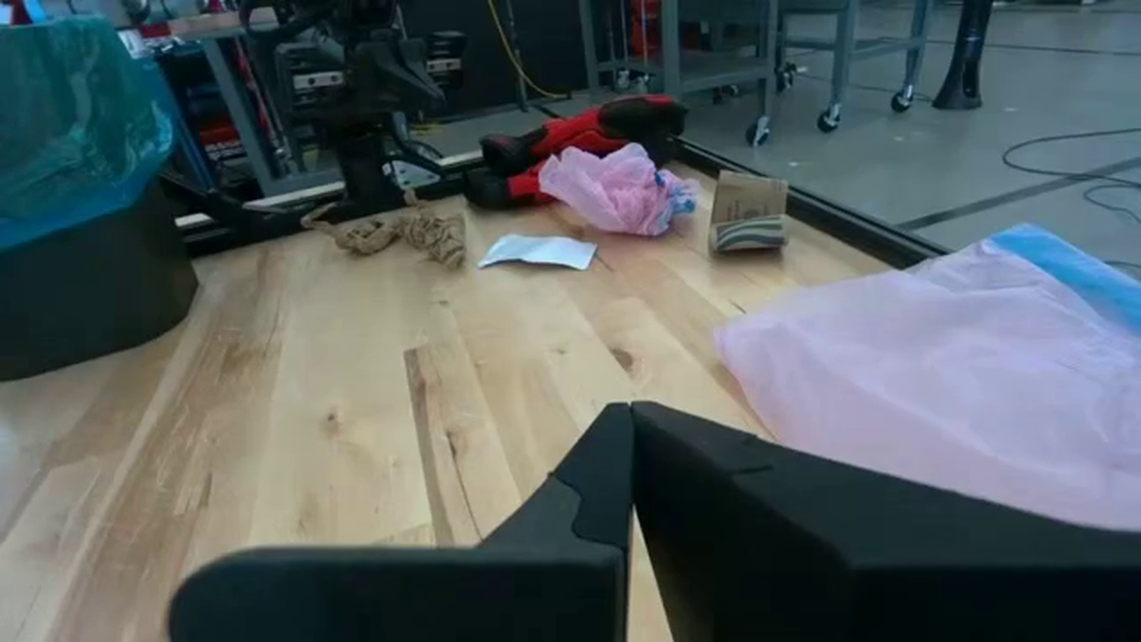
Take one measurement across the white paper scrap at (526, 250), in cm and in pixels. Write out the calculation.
True size ≈ 10.3 cm
Endpoints: (489, 250), (594, 252)
Size in pixels = √((594 − 489)² + (252 − 250)²) = 105 px
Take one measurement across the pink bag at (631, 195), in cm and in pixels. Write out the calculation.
True size ≈ 11.9 cm
Endpoints: (565, 152), (670, 220)
Size in pixels = √((670 − 565)² + (220 − 152)²) = 125 px
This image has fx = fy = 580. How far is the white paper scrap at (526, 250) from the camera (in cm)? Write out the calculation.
Depth = focal length × true size / size in pixels = 580 × 10.3 / 105 = 56.9 cm
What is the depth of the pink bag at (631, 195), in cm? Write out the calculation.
Depth = focal length × true size / size in pixels = 580 × 11.9 / 125 = 55.2 cm
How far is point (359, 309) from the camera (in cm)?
49.0
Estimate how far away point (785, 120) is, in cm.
365.9
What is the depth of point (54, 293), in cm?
43.3
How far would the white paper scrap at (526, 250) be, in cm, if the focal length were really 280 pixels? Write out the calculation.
Depth = focal length × true size / size in pixels = 280 × 10.3 / 105 = 27.5 cm
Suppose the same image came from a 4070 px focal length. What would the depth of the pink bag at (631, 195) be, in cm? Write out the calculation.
Depth = focal length × true size / size in pixels = 4070 × 11.9 / 125 = 387.5 cm
